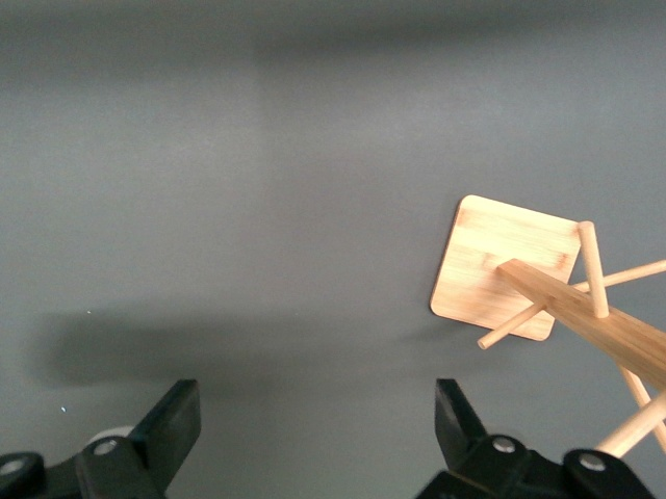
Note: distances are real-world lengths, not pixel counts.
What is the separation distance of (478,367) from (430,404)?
0.084 metres

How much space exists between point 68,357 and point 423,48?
0.641 m

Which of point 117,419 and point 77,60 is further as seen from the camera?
point 117,419

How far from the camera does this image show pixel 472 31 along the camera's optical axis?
0.487m

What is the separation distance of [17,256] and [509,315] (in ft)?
2.223

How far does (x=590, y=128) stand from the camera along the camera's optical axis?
1.626 feet

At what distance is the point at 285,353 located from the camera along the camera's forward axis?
0.556 m

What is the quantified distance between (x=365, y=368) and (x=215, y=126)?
1.245 feet

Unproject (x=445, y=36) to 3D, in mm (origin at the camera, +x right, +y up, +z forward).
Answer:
(135, 263, 490)

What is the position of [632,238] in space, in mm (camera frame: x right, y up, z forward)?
(380, 16, 511)

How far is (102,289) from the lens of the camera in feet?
1.827

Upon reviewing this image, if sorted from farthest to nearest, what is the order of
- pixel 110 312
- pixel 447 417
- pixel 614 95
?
pixel 110 312 > pixel 614 95 > pixel 447 417

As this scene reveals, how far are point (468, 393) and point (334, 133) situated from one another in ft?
1.291

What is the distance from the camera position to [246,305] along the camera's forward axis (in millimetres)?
549

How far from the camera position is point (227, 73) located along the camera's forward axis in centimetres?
50.9

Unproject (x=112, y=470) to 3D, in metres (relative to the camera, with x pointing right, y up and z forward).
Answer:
(-0.054, -0.053, 0.096)

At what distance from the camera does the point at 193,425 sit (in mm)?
147

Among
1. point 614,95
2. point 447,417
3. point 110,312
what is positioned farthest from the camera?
point 110,312

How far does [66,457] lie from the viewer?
59.5 cm

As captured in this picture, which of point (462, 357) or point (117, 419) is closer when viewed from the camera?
point (462, 357)

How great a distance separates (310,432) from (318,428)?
0.54 inches

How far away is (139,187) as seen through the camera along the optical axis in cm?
53.5

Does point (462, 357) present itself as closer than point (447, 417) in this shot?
No
